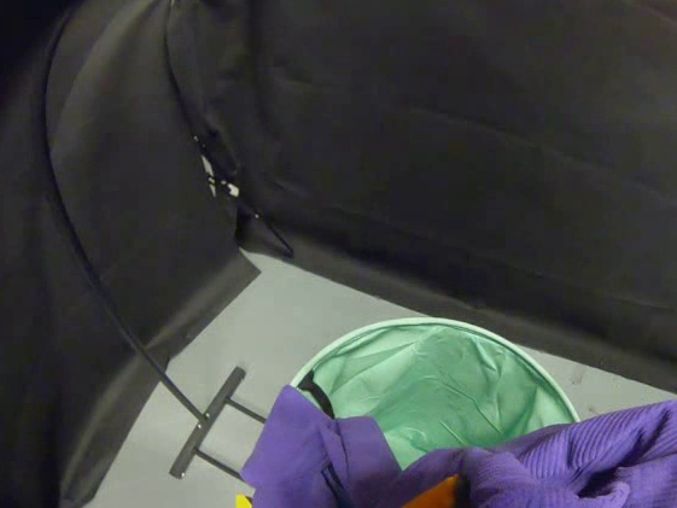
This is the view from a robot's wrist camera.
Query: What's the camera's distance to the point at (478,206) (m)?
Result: 0.702
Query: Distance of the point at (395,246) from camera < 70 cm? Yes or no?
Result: no
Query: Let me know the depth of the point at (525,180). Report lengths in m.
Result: 0.623
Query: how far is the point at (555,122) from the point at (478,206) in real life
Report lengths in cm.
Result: 24.0
